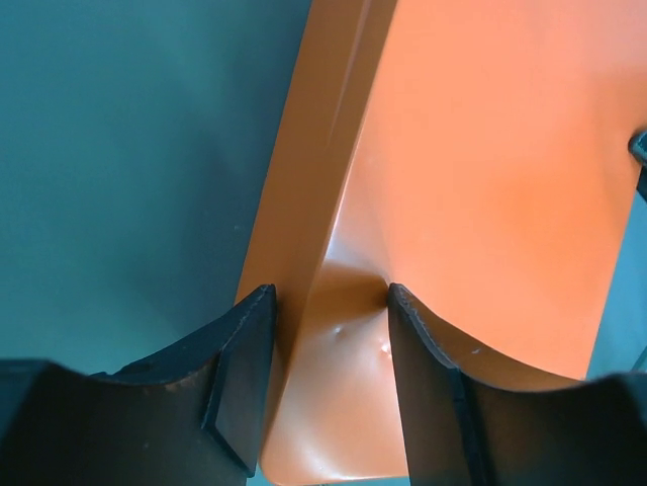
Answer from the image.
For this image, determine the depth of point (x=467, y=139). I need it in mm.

155

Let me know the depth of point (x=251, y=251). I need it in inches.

7.0

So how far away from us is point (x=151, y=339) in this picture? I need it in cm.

16.6

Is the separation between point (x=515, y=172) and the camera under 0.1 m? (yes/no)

no

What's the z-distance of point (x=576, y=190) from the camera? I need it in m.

0.201

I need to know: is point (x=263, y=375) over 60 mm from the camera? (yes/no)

yes

